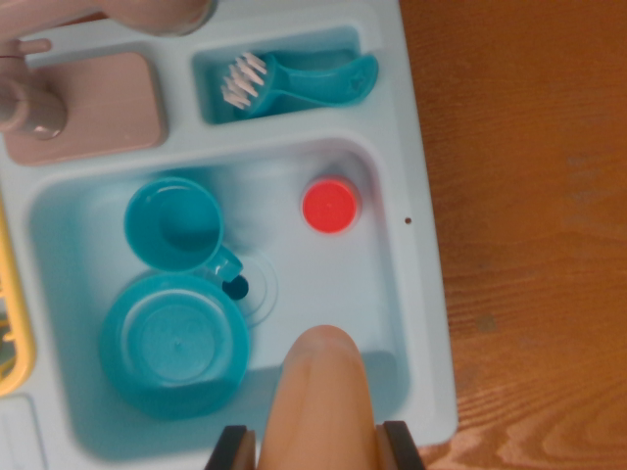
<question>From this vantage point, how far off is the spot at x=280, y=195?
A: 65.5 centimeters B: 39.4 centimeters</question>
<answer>B</answer>
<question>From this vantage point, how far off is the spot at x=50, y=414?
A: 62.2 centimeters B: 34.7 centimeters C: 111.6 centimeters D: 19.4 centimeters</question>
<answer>B</answer>
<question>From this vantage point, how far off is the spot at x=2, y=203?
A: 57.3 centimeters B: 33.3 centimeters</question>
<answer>B</answer>
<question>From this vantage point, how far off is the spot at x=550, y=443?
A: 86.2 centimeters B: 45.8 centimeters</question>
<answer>B</answer>
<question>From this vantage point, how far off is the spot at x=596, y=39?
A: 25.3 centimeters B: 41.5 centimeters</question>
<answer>B</answer>
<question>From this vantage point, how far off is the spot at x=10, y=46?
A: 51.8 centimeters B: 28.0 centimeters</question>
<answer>B</answer>
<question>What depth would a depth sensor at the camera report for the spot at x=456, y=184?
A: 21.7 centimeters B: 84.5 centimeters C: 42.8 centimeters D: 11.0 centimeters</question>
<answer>C</answer>
